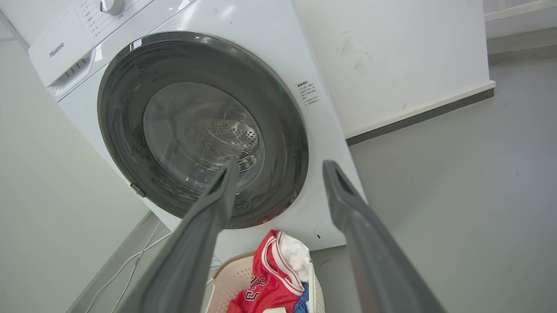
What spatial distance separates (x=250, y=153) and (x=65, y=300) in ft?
3.76

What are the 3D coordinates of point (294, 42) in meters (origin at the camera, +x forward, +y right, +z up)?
(0.380, 0.031, 0.196)

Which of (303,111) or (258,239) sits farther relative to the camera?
(258,239)

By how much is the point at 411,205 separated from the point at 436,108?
55.5 cm

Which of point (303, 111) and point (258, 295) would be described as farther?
point (258, 295)

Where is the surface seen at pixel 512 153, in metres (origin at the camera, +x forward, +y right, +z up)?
(0.650, 0.753, -0.003)

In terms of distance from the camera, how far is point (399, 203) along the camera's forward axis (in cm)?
70.7

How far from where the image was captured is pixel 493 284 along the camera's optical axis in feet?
1.41

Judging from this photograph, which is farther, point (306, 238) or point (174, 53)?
point (306, 238)

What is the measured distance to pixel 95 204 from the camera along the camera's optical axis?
1.13m

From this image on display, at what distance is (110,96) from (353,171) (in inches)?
21.64

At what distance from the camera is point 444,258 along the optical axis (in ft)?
1.69

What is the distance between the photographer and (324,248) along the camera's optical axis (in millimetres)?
658

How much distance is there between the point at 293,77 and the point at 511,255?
0.62 m

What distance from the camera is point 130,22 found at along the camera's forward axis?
40.1 centimetres

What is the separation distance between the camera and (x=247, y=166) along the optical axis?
571 mm

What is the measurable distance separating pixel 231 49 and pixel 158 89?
197mm

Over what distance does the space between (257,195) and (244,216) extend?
0.08 meters

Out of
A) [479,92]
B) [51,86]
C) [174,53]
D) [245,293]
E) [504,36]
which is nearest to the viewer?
[174,53]

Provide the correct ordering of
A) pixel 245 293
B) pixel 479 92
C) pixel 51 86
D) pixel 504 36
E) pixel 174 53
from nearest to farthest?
pixel 174 53 < pixel 51 86 < pixel 245 293 < pixel 479 92 < pixel 504 36

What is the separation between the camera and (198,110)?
49.3cm

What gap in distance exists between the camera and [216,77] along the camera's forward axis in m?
0.40

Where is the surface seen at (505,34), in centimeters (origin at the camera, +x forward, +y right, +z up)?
(113.5, 129.1, 66.8)
